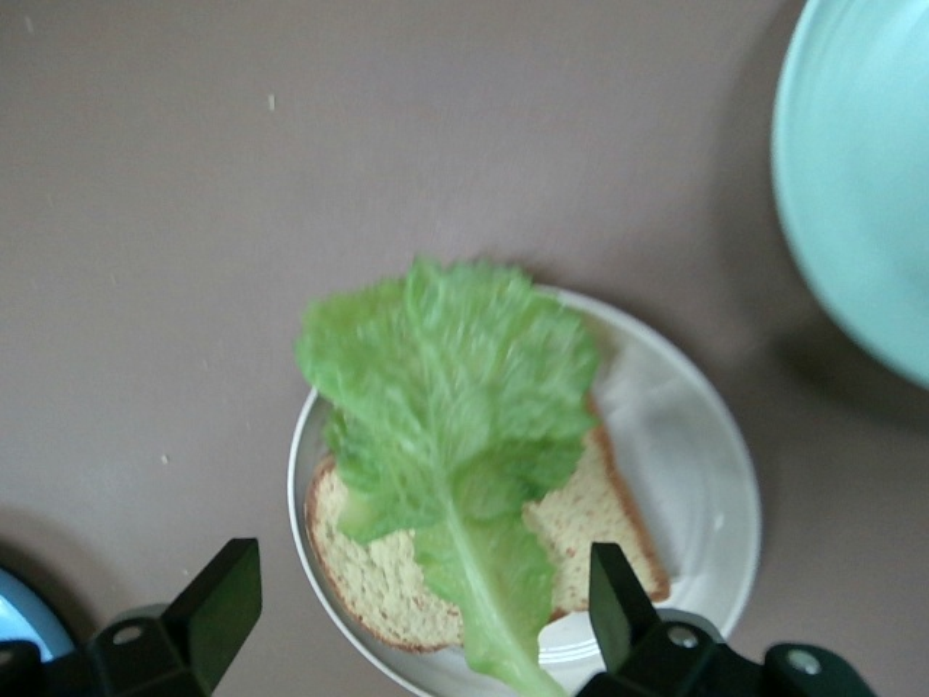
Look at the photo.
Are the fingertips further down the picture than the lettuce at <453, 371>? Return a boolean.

true

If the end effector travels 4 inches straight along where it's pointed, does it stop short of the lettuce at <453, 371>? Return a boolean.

false

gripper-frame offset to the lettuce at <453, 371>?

0.2 inches right; 1.8 inches up; 2.2 inches forward

